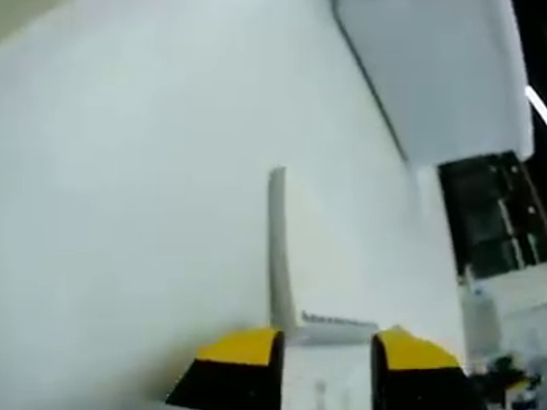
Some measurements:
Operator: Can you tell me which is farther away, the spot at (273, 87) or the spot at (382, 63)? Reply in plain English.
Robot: Between the spot at (273, 87) and the spot at (382, 63), the object deeper in the scene is the spot at (382, 63).
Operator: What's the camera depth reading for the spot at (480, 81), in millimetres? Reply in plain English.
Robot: As far as I can tell, the spot at (480, 81) is 398 mm from the camera.
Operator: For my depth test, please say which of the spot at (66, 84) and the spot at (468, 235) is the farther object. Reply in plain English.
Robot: Between the spot at (66, 84) and the spot at (468, 235), the one lying at greater depth is the spot at (468, 235).
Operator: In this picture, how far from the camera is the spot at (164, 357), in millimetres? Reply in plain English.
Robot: The spot at (164, 357) sits 93 mm from the camera.
